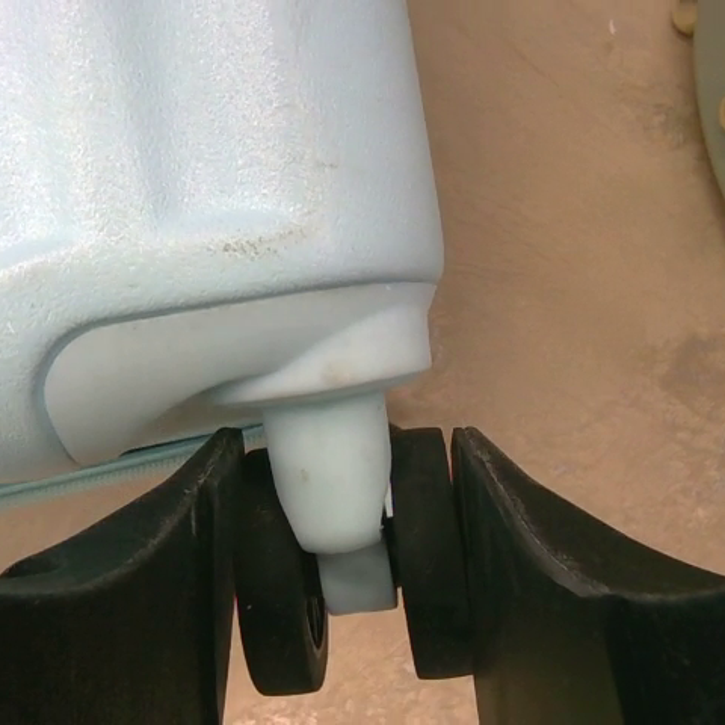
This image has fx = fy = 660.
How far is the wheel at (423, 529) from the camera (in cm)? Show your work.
Physical size ≈ 4.9 cm
Edges: (408, 430), (446, 676)
Apparent size = √((446 - 408)² + (676 - 430)²) = 249 px
Depth = focal length × physical size / apparent size = 660 × 4.9 / 249 = 13.0 cm
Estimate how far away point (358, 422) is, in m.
0.131
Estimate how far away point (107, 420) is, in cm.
12.3
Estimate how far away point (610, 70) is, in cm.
36.0
